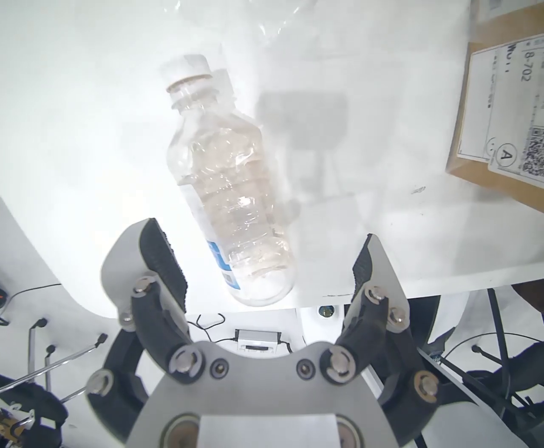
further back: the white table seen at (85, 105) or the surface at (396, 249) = surface at (396, 249)
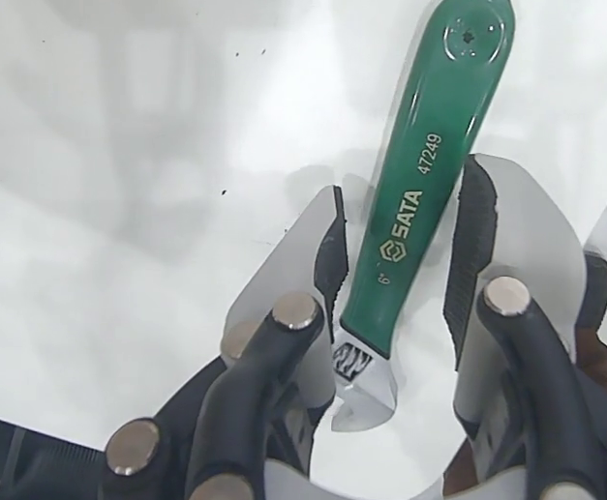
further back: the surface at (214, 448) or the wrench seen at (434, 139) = wrench seen at (434, 139)
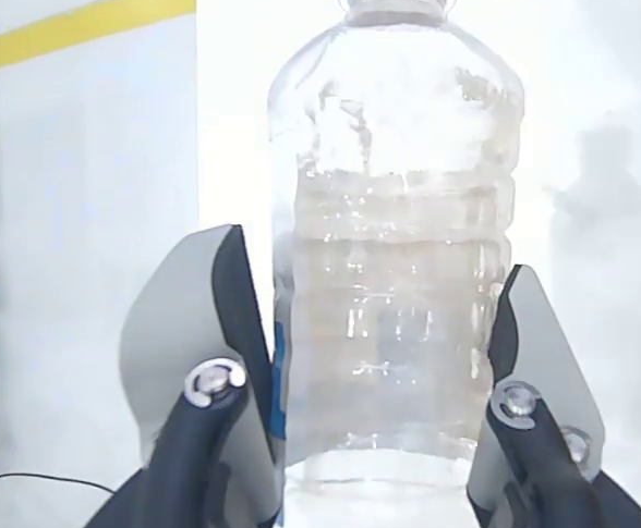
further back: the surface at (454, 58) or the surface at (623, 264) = surface at (623, 264)
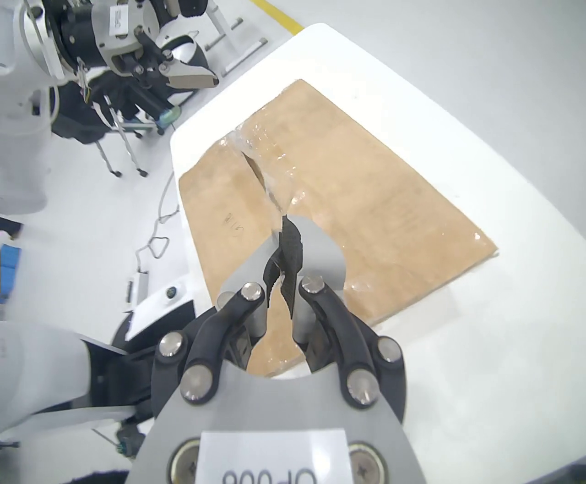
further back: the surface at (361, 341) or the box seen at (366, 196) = box seen at (366, 196)
